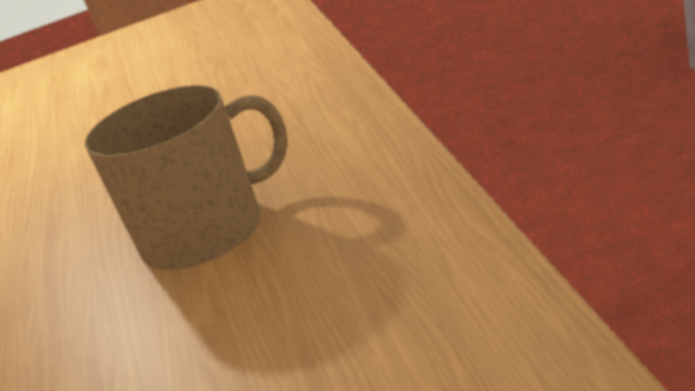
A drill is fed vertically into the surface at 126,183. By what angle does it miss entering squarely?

88 deg

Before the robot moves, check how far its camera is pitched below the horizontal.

28 deg

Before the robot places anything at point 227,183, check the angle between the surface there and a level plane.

88 deg

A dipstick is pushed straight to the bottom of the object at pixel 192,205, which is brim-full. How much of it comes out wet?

3 in

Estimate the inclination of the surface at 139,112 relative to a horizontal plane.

89 deg

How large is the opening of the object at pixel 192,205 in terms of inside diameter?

4 in

